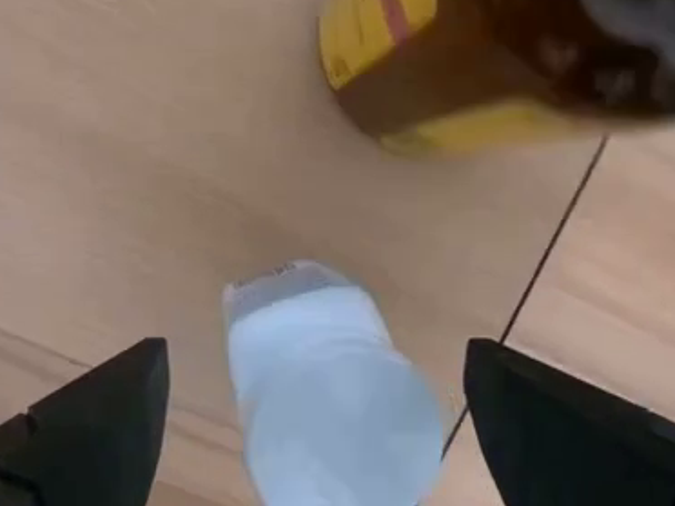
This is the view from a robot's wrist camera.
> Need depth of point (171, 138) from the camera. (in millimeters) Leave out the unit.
184
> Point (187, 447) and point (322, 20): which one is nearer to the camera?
point (322, 20)
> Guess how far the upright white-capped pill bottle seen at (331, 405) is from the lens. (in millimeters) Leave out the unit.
111
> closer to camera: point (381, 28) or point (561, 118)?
point (561, 118)
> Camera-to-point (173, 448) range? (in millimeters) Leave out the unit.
238
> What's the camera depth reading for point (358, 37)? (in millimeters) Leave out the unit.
141
